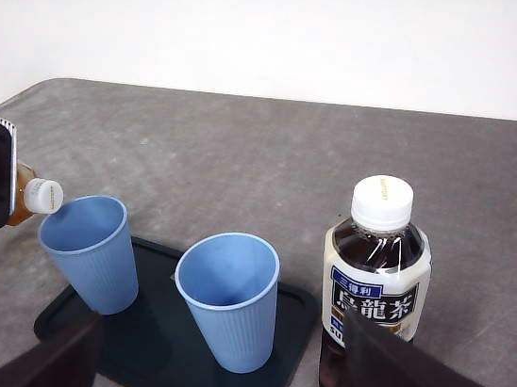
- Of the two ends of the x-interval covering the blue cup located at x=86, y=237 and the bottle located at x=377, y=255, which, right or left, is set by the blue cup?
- left
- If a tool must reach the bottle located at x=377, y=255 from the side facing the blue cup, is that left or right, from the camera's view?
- left
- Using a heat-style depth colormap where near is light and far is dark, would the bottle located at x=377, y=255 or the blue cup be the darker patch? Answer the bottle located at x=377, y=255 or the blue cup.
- the blue cup
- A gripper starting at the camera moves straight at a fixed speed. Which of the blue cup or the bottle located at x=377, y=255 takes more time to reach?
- the blue cup
